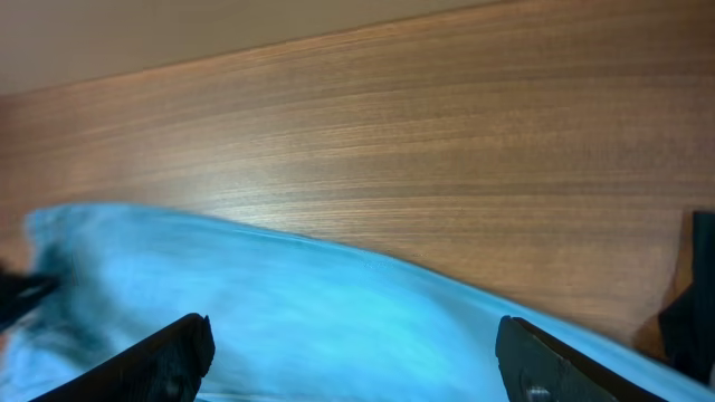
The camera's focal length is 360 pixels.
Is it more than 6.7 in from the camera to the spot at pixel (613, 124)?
Yes
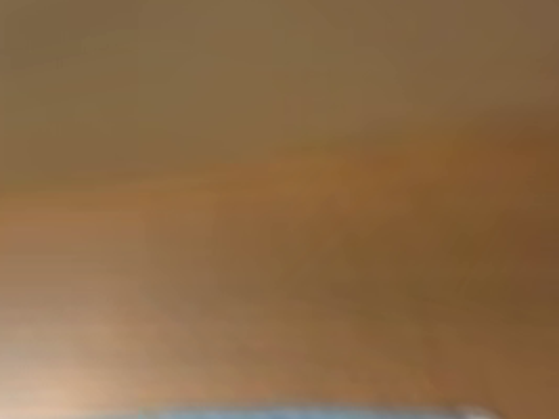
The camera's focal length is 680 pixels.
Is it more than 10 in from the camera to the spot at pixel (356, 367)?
Yes
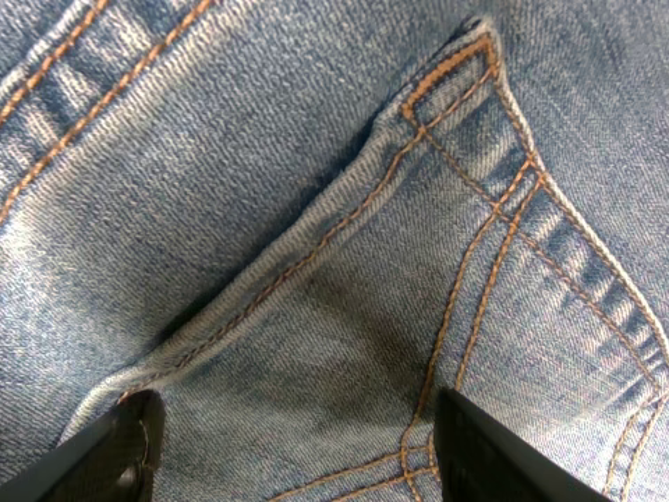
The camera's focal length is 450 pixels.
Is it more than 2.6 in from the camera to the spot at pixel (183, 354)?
Yes
